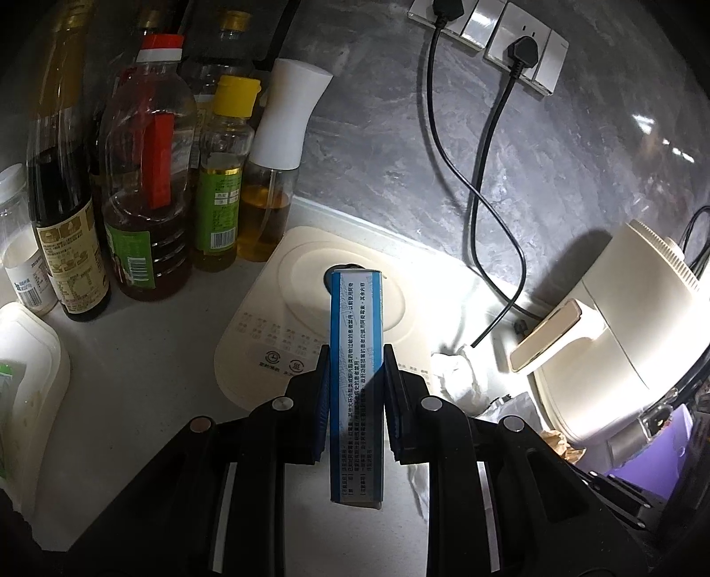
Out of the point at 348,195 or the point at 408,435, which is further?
the point at 348,195

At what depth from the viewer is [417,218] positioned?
0.32 m

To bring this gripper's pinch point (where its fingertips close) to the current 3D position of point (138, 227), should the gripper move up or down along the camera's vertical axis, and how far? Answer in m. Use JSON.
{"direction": "up", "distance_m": 0.077}

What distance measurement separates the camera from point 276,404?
0.256ft

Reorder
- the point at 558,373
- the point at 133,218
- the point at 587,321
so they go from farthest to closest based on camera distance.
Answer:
1. the point at 558,373
2. the point at 587,321
3. the point at 133,218

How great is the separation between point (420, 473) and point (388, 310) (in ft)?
0.50

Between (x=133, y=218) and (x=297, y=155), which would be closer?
(x=133, y=218)

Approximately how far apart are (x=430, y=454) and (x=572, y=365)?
0.30m

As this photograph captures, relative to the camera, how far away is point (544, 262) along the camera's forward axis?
13.03 inches

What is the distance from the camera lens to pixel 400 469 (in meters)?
0.17

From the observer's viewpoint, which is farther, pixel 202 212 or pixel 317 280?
pixel 317 280

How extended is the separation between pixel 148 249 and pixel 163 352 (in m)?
0.08

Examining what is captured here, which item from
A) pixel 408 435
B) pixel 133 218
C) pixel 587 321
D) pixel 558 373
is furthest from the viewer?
pixel 558 373

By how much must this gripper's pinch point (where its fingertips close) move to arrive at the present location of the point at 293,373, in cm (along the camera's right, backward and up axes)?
(-4.2, -4.9, -2.7)

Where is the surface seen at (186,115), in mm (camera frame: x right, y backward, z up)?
(-113, -131, 114)

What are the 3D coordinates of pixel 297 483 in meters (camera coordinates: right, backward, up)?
(-0.037, -0.143, -0.131)

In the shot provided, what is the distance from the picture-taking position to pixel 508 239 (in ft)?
1.05

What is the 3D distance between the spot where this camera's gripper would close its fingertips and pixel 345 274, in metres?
0.04

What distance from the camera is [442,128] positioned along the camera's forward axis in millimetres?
249

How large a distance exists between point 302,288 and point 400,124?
0.20m

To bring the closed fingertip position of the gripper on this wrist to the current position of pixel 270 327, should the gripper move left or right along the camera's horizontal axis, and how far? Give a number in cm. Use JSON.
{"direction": "left", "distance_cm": 6.4}

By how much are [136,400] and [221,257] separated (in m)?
0.16

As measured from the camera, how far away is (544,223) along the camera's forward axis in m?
0.30

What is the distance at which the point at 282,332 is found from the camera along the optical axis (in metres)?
0.20

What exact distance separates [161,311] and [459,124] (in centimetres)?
34.8

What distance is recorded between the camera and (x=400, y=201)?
310 millimetres

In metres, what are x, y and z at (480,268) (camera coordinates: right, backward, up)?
(0.167, -0.333, 0.022)
